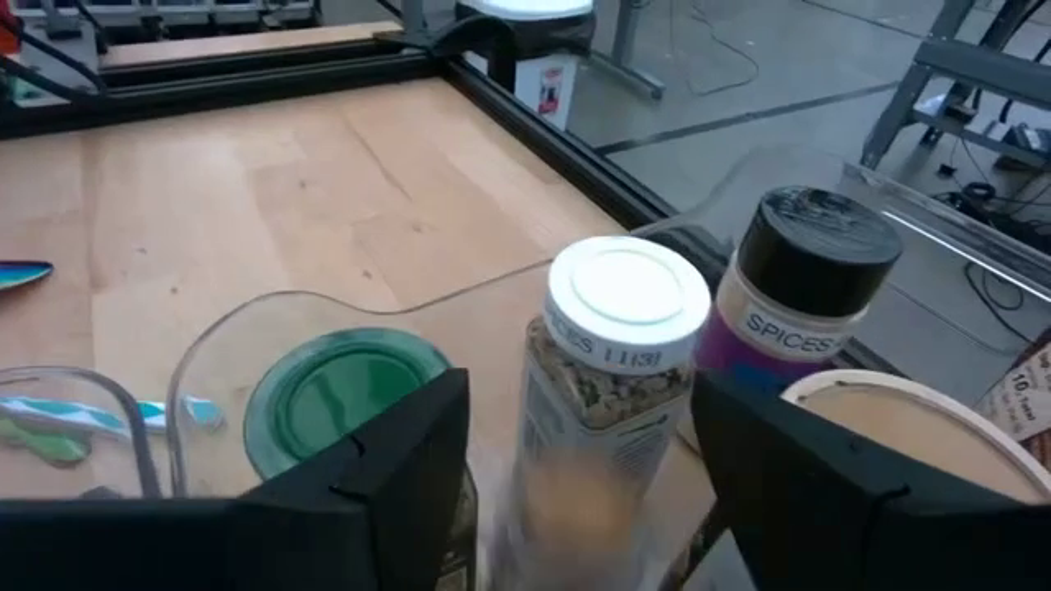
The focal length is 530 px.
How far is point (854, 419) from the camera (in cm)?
11.5
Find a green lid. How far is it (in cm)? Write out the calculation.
Location: (329, 399)
Edge pixels: (244, 441), (410, 333)
Span in the image = sqrt((410 - 244)^2 + (441 - 333)^2) = 198 px
Physical span: about 4.1 cm
Distance from the camera = focal length * physical span / span in the image = 530 * 4.1 / 198 = 11.0 cm
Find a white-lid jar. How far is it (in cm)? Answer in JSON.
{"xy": [611, 381], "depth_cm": 13.8}
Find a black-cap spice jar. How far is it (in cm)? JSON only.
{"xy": [802, 283], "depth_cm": 16.4}
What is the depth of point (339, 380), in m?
0.12
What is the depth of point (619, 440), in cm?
14.2
